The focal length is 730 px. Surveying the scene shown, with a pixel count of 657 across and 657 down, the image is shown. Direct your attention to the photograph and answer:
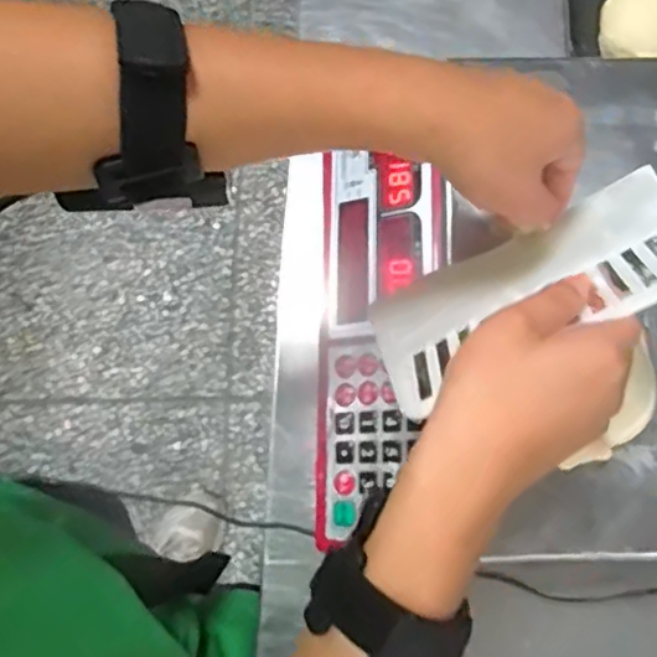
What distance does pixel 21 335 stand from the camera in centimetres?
136.5

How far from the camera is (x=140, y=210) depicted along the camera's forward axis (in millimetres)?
1381

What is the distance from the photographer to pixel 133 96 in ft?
0.799

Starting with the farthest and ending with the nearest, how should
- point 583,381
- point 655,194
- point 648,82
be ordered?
point 648,82 → point 655,194 → point 583,381

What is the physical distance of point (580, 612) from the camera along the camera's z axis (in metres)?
0.467

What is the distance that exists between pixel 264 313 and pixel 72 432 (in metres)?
0.379

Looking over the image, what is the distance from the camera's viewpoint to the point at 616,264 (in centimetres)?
32.6

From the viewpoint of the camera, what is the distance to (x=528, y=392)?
0.273m

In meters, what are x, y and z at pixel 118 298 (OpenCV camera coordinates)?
(-0.373, -0.058, 1.368)

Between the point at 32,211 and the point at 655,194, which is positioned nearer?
the point at 655,194

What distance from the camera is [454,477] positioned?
0.903 ft

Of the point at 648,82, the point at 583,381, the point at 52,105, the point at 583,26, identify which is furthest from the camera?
the point at 583,26

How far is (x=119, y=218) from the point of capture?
1378 mm

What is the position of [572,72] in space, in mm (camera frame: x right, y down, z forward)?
(149, -157, 427)

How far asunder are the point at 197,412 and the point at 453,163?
42.83 inches

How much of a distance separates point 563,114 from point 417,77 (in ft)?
0.260

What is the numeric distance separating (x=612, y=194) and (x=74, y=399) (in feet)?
3.763

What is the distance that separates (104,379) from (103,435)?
3.77 inches

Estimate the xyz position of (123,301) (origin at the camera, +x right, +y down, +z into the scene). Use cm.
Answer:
(-36.3, -5.2, 136.4)

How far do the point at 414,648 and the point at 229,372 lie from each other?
108.8 cm

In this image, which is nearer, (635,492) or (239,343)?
(635,492)

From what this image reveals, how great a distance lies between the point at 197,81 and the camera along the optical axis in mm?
247
